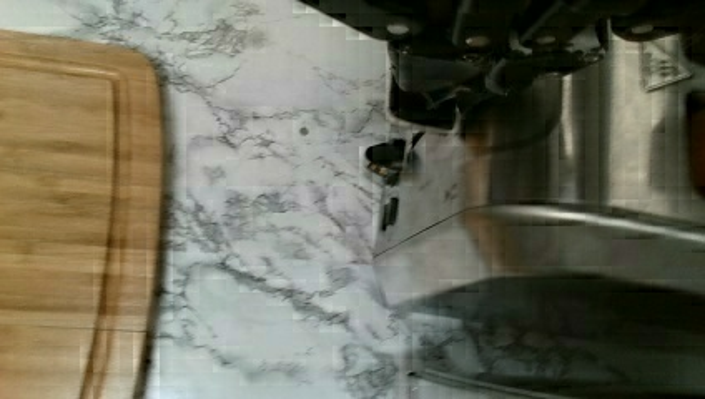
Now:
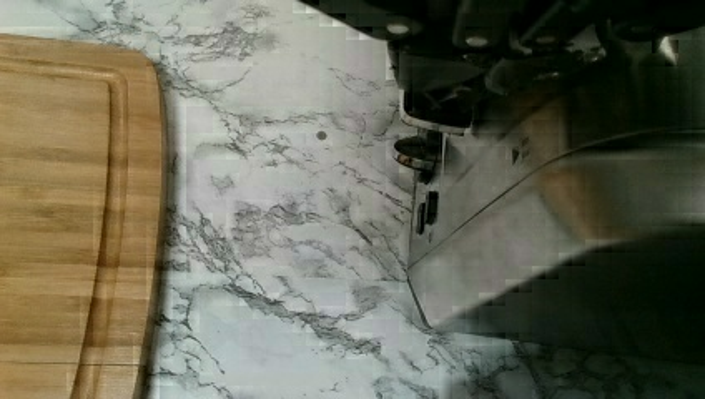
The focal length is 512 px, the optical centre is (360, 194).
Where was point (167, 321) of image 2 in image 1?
[166, 293]
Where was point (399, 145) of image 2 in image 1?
[370, 152]
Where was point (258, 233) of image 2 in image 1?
[245, 219]
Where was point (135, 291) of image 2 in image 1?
[140, 270]
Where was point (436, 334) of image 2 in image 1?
[396, 310]
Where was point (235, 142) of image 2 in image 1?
[225, 135]
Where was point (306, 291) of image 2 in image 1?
[287, 271]
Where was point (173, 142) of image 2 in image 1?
[170, 134]
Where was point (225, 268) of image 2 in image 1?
[217, 249]
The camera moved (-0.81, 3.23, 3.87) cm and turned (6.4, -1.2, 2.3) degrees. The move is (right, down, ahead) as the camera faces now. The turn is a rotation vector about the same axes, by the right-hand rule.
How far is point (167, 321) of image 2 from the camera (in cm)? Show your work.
Match in image 1: (166, 293)
Lens distortion: small
Corrected for the turn = (166, 293) rotated by (-6.4, 1.2, -2.3) degrees = (178, 361)
Parallax in y = 361 - 321 = 40 px
Pixels from centre = 361 - 194 = 167 px
Depth = (focal length · move down - pixels from centre · move ahead) / parallax = (512 · 3.23 - 167 · 3.87) / 40 = (1653.76 - 646.29) / 40 = 1007.47 / 40 = 25.2 cm
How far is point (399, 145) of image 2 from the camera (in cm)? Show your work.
Match in image 1: (370, 152)
Lens distortion: small
Corrected for the turn = (370, 152) rotated by (-6.4, 1.2, -2.3) degrees = (380, 209)
Parallax in y = 209 - 145 = 64 px
Pixels from centre = 209 - 194 = 15 px
Depth = (focal length · move down - pixels from centre · move ahead) / parallax = (512 · 3.23 - 15 · 3.87) / 64 = (1653.76 - 58.05) / 64 = 1595.71 / 64 = 24.9 cm
